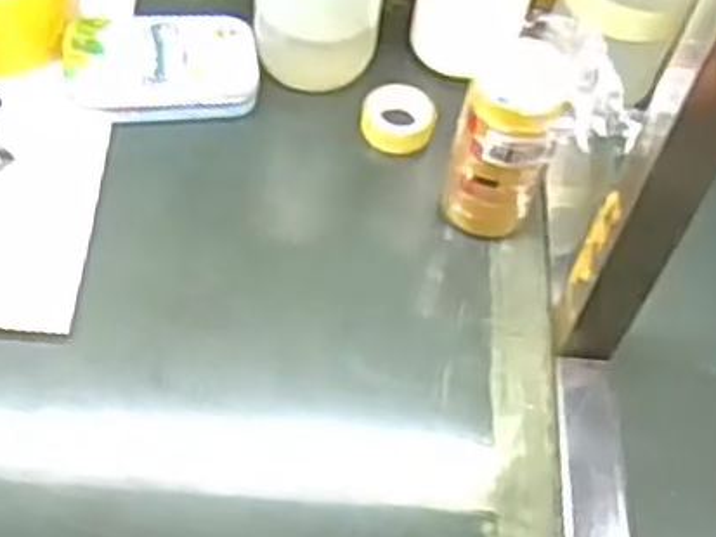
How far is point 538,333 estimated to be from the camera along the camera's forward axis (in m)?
0.582

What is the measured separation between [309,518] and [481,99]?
223 millimetres

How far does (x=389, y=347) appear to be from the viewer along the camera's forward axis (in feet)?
1.849

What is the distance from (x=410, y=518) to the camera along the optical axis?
1.673ft

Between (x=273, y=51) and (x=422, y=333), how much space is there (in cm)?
20.3

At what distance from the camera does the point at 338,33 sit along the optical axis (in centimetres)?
65.1

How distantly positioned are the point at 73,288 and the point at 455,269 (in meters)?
0.209

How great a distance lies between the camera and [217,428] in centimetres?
52.5

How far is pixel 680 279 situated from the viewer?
0.640 meters

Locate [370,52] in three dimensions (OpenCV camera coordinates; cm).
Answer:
(0.5, -12.5, 66.5)

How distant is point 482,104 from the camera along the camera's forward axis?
553mm

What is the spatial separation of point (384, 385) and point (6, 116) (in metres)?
0.269

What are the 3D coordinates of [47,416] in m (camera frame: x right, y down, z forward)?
(-0.154, 0.074, 0.520)

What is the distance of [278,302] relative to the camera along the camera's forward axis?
22.35 inches

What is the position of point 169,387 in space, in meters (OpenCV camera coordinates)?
(-0.096, 0.061, 0.535)

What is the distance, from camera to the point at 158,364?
1.776ft
